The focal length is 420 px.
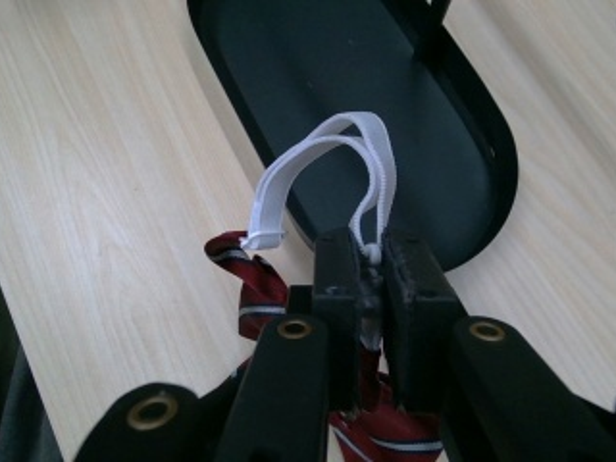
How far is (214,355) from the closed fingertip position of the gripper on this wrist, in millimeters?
185

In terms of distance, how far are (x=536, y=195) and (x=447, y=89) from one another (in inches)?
3.92

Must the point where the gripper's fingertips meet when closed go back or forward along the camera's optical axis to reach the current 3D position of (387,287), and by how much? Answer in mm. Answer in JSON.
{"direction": "back", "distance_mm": 21}

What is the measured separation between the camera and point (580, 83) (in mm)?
310

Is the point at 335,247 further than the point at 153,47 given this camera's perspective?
No

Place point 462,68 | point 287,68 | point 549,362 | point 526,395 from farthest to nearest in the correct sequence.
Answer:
1. point 287,68
2. point 462,68
3. point 549,362
4. point 526,395

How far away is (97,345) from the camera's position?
0.269 m

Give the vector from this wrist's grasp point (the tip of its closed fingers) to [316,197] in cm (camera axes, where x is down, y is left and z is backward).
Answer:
(-3.0, 0.7, -17.7)

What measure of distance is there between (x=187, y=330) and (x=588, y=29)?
37.7cm

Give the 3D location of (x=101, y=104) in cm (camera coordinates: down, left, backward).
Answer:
(-9.2, 15.0, -30.9)

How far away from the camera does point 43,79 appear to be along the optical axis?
314 millimetres

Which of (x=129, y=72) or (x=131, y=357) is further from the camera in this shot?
(x=129, y=72)

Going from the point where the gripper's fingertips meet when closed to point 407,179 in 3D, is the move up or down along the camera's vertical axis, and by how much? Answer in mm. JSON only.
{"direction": "up", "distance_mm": 42}

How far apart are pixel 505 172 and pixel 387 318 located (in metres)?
0.231

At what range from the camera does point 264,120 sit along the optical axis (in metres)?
0.303

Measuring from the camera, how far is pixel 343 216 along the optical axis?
285 millimetres

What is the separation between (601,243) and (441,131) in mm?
135

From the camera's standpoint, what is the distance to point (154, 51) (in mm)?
319

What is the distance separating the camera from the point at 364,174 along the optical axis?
29.2cm

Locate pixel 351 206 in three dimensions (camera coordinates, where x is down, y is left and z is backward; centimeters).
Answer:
(-1.6, -3.0, -28.6)

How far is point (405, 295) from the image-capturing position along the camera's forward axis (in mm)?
78

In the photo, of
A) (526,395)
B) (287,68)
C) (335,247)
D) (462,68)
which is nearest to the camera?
(526,395)

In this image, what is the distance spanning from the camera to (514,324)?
0.880 ft

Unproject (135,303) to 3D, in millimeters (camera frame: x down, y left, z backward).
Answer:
(47, 111, -275)

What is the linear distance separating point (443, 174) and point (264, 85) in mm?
145

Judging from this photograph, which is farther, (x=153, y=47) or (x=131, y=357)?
(x=153, y=47)

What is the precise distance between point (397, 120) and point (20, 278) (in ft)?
0.909
